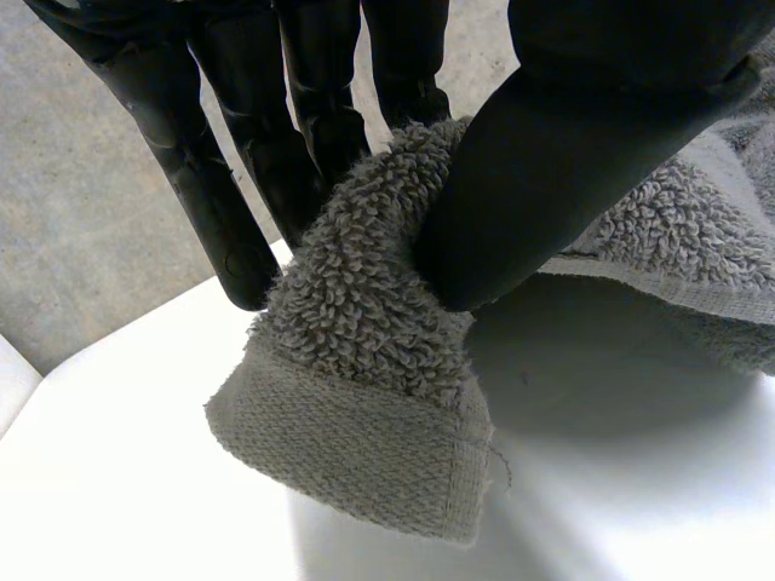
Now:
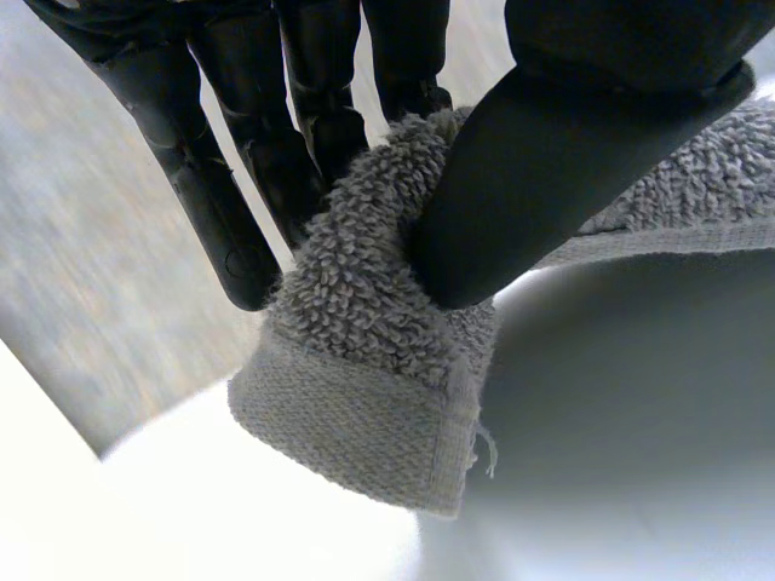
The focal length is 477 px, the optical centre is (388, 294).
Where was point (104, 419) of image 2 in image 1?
[45, 338]
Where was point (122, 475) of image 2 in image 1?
[62, 388]
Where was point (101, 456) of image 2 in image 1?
[43, 374]
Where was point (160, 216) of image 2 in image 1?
[88, 124]
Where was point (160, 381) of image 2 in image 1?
[101, 300]
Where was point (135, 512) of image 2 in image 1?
[70, 419]
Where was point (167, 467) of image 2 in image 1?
[106, 379]
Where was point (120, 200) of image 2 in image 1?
[41, 104]
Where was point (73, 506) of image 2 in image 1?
[12, 418]
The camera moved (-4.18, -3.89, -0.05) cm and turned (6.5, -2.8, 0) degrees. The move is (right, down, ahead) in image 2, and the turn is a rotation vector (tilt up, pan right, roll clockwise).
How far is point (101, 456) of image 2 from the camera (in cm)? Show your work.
In image 1: (43, 374)
Lens distortion: small
With the camera's turn undone = (43, 374) rotated by (-6.5, 2.8, 0) degrees = (69, 427)
Shift in x = 69 - 101 = -32 px
Pixels from centre = 69 - 388 = -319 px
Depth = (focal length × move right - pixels from centre × move ahead) / shift = (477 × (-4.18) - (-319) × (-0.05)) / (-32) = (-1993.86 - 15.95) / (-32) = -2009.81 / (-32) = 62.8 cm
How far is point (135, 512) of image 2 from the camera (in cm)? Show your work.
In image 1: (70, 419)
Lens distortion: small
With the camera's turn undone = (70, 419) rotated by (-6.5, 2.8, 0) degrees = (92, 474)
Shift in x = 92 - 135 = -43 px
Pixels from centre = 92 - 388 = -296 px
Depth = (focal length × move right - pixels from centre × move ahead) / shift = (477 × (-4.18) - (-296) × (-0.05)) / (-43) = (-1993.86 - 14.8) / (-43) = -2008.66 / (-43) = 46.7 cm
